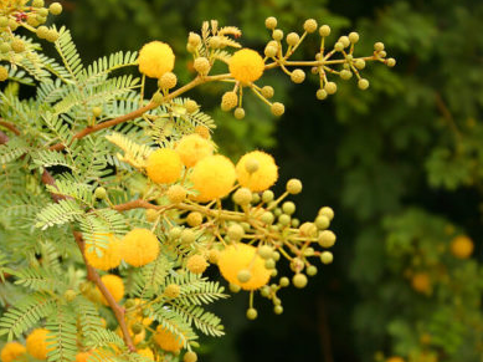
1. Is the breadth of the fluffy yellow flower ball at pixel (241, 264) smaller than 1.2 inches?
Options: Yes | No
Yes
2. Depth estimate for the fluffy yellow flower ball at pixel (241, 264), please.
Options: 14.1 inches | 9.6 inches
9.6 inches
